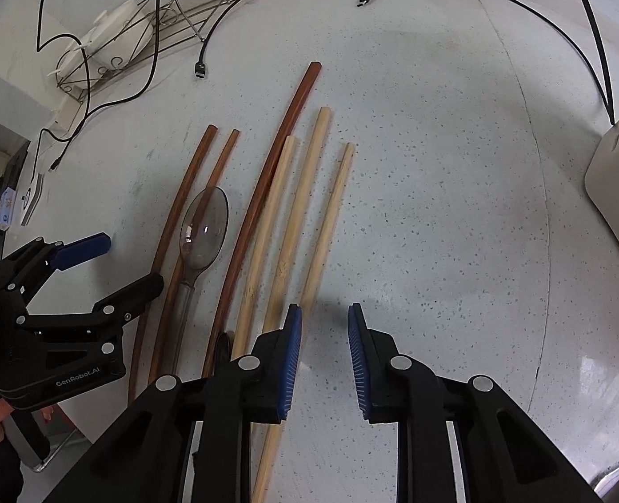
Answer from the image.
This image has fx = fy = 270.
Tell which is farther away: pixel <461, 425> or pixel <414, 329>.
pixel <414, 329>
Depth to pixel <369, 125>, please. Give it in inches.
5.8
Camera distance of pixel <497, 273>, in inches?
4.5
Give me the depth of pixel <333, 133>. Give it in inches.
6.0
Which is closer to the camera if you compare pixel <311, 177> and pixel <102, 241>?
pixel <311, 177>
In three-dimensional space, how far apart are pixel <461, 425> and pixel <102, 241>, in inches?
10.0
